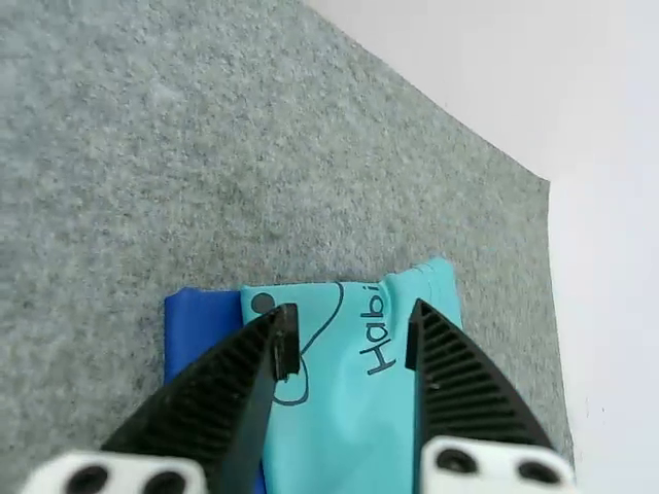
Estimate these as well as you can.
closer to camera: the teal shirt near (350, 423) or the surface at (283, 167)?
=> The teal shirt near (350, 423).
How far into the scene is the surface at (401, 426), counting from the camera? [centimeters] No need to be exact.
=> ~22 cm.
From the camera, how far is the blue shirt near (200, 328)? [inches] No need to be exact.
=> ~7 in.
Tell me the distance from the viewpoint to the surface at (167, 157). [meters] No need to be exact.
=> ~0.22 m.
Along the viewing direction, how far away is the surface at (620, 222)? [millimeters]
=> ~449 mm.
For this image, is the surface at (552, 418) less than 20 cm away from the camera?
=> Nope.
